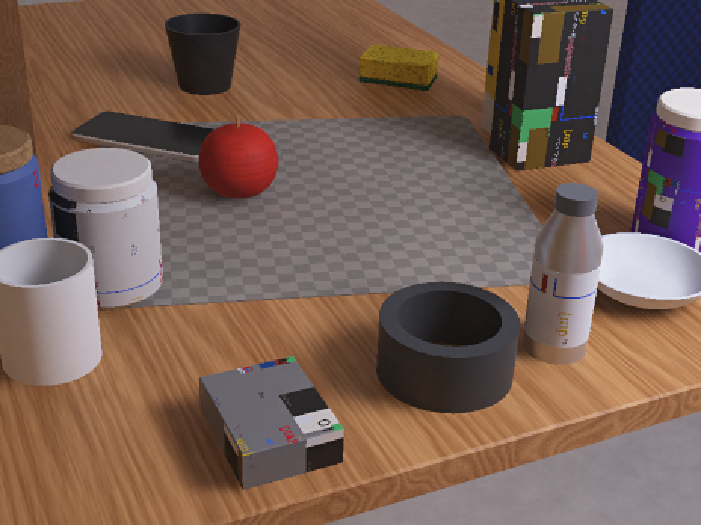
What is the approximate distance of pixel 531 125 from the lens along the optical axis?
108.0 cm

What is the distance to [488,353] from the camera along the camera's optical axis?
716mm

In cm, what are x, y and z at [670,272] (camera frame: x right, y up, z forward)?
(28.1, -0.9, 90.9)

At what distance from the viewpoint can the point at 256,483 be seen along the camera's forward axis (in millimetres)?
661

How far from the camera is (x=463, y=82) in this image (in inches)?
52.82

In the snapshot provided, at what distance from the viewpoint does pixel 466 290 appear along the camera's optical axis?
0.789m

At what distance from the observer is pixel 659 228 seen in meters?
0.929

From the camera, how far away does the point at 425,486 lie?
697 mm

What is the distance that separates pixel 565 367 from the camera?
78.8cm
